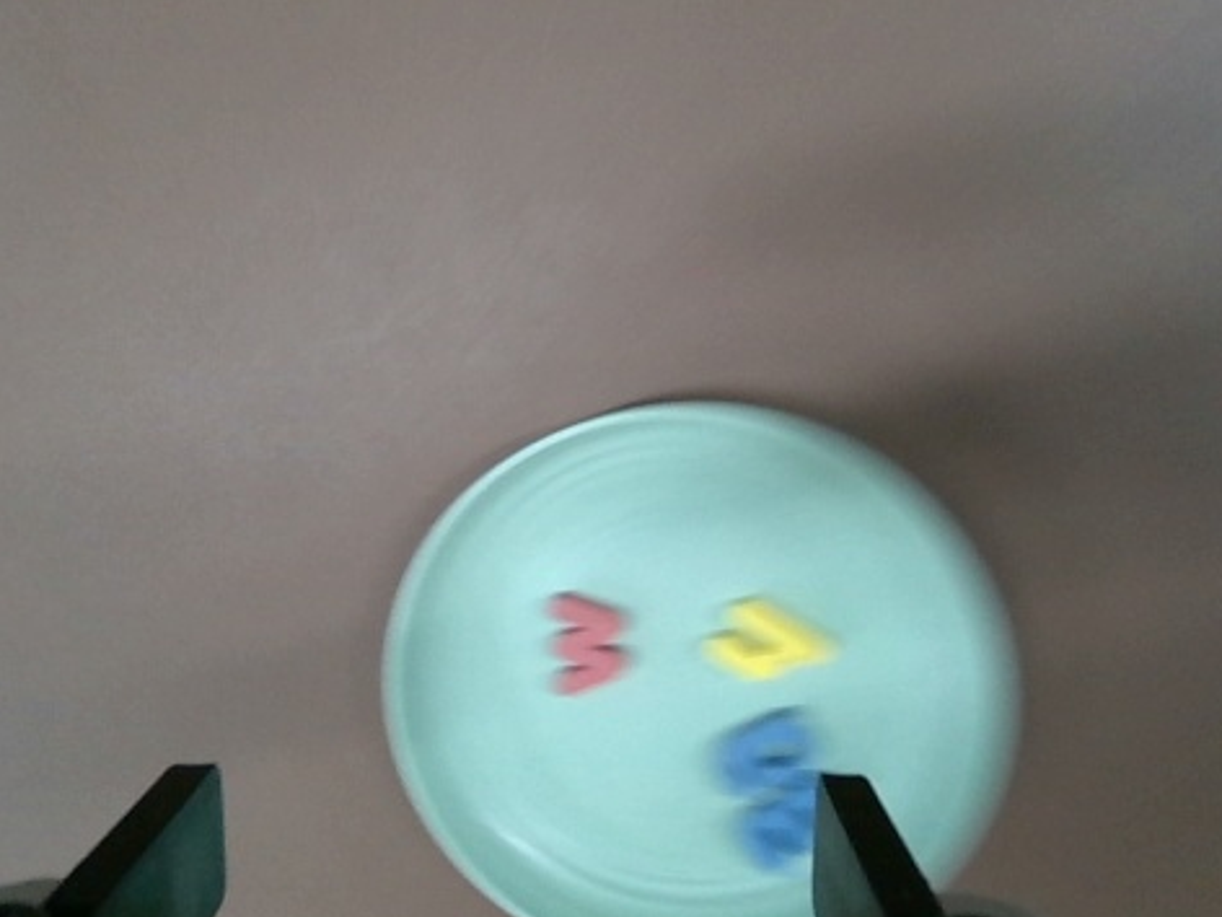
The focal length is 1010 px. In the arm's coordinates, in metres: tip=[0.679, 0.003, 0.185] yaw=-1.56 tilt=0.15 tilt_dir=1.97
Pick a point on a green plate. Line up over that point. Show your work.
Green plate: pixel (689, 607)
Spot straight below the gripper: (630, 547)
Gap right in the picture ≈ 0.021 m
Gap up in the picture ≈ -0.021 m
Picture right, in the arm's axes = (cos(yaw), sin(yaw)) = (cos(-1.56), sin(-1.56)) = (0.011, -1.000)
Picture up, in the arm's axes = (-sin(yaw), cos(yaw)) = (1.000, 0.011)
Move = gap right * picture right + gap up * picture up = 0.021 * (0.011, -1.000) + (-0.021) * (1.000, 0.011) = (-0.021, -0.021) m
Target = tip + move = (0.679, 0.003) + (-0.021, -0.021) = (0.658, -0.018) m
Distance to move = sqrt((-0.021)^2 + (-0.021)^2) = 0.030 m
Lined up before the move (within 0.02 m)? 0.030 >= 0.02, so no
